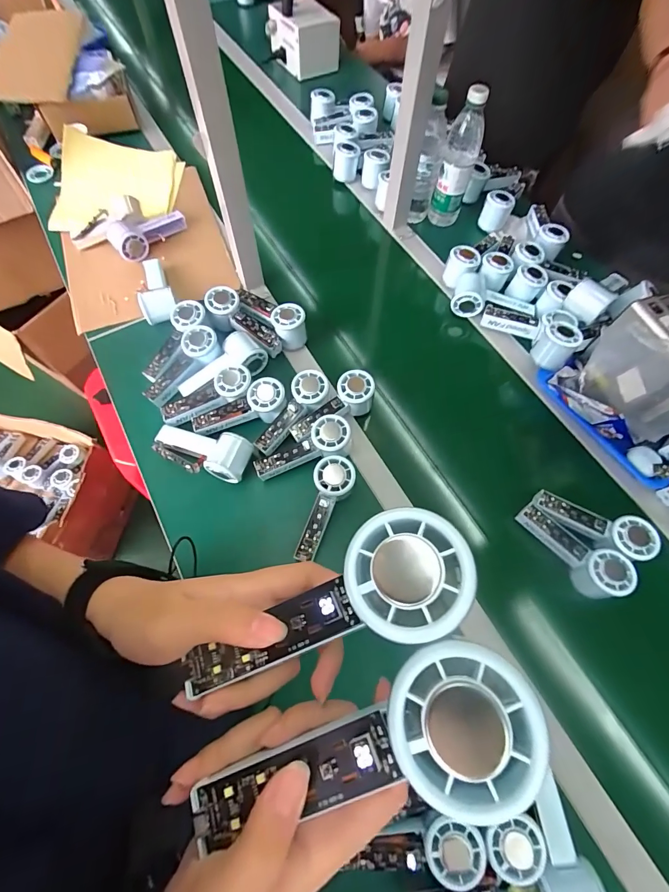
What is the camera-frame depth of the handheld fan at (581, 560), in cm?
52.3
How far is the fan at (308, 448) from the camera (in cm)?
57.1
